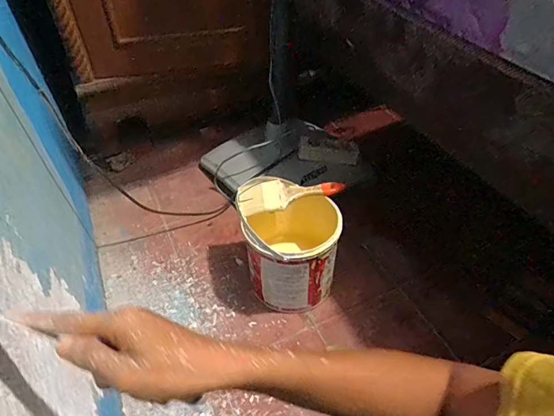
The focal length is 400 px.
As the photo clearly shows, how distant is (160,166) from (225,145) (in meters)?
0.224

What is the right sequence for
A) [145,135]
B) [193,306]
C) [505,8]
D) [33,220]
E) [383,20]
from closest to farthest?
[505,8]
[33,220]
[383,20]
[193,306]
[145,135]

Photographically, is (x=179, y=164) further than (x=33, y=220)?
Yes

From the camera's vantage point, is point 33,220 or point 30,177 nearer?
point 33,220

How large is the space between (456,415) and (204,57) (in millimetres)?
1023

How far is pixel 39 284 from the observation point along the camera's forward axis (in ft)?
1.610

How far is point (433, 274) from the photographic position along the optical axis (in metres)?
0.801

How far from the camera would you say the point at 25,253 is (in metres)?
0.475

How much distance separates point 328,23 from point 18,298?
0.778 m

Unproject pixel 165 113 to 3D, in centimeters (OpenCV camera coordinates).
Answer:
(-32.1, -27.4, 114.9)

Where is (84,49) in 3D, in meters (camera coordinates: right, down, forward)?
(-0.468, -0.387, 0.969)

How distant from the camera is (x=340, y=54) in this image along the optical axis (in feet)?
2.921

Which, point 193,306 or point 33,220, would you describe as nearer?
point 33,220

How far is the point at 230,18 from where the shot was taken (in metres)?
1.027

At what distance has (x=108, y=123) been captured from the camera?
3.591 ft

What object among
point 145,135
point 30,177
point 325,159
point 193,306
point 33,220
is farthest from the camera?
point 145,135

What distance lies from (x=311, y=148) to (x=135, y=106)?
0.512 metres

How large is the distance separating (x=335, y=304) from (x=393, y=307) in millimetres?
131

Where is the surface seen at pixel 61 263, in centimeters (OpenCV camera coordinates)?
(-32.8, 8.4, 60.6)

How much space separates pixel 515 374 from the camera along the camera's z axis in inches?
10.29

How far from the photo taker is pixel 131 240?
3.058 ft

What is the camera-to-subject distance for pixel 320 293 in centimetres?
78.1

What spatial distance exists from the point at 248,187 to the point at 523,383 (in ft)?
1.860
